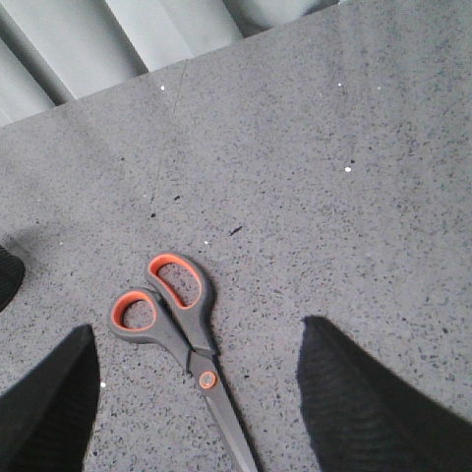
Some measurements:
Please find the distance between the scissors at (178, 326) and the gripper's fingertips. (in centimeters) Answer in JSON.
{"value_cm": 21.6}
